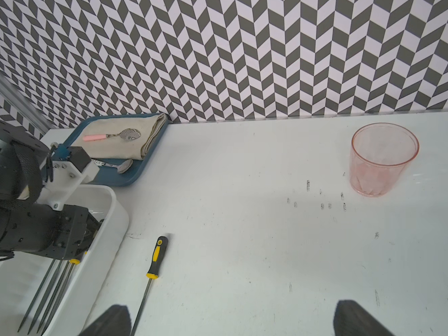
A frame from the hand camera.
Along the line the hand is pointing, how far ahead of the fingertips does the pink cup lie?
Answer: 9.7 inches or so.
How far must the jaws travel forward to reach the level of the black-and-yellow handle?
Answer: Roughly 8.5 inches ahead of the tips.
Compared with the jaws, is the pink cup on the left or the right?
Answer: Pretty sure it's right.
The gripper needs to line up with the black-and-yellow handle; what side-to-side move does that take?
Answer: Close to 3.5 inches to the left.
